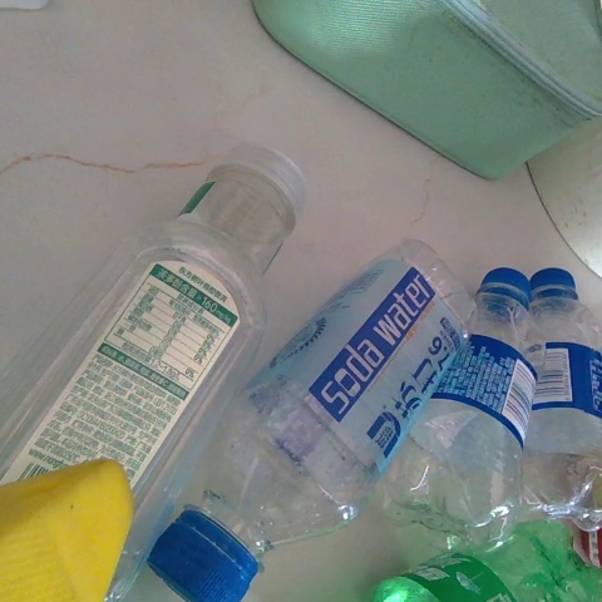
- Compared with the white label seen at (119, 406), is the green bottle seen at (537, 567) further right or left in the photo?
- right
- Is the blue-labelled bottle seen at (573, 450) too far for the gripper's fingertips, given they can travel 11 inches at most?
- no
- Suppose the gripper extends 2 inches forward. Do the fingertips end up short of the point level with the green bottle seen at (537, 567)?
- yes
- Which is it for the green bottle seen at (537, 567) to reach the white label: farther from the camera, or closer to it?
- closer
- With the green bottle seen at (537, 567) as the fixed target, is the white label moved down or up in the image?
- down
